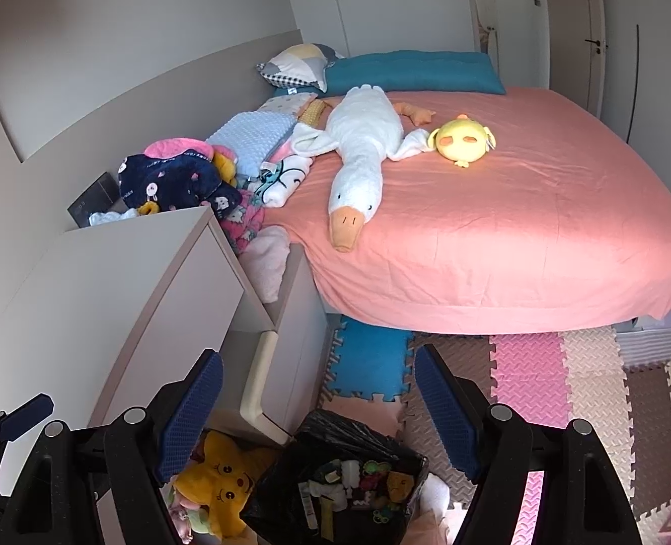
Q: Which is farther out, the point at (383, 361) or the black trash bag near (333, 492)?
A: Farther: the point at (383, 361)
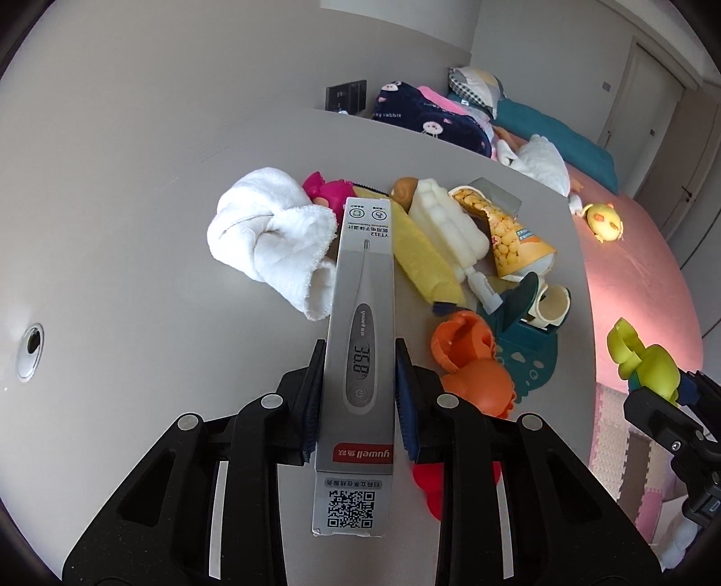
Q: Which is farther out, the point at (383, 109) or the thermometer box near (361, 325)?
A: Farther: the point at (383, 109)
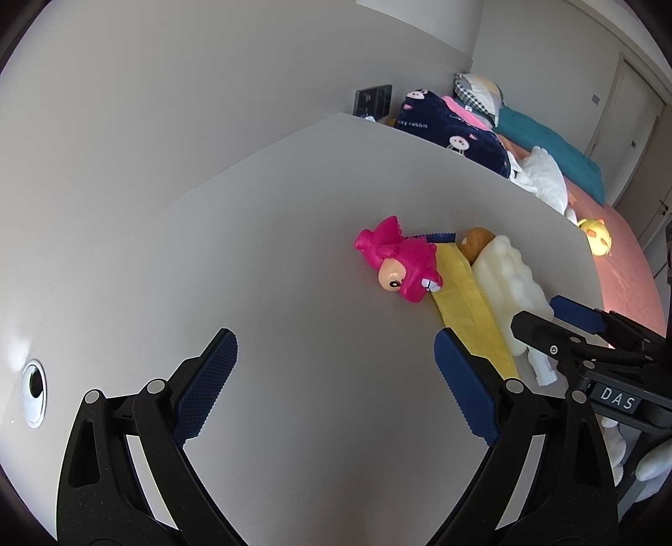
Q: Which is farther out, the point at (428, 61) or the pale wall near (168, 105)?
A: Farther: the point at (428, 61)
